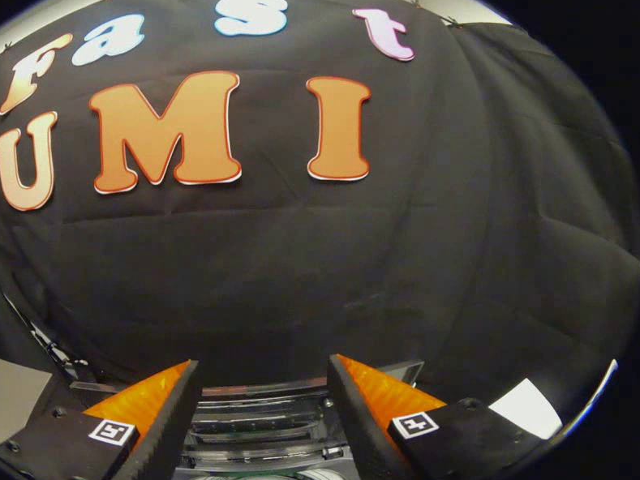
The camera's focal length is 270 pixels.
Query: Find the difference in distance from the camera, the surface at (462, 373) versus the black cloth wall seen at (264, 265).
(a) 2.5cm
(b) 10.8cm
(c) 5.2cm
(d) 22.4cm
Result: d
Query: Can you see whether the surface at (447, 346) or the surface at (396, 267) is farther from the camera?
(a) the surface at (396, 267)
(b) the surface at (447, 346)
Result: b
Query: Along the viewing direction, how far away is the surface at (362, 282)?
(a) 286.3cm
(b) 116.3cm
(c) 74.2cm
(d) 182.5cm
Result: c
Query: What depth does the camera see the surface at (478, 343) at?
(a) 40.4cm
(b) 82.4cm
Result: b
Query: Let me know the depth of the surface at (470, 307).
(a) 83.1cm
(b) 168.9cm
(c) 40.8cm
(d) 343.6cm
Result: a
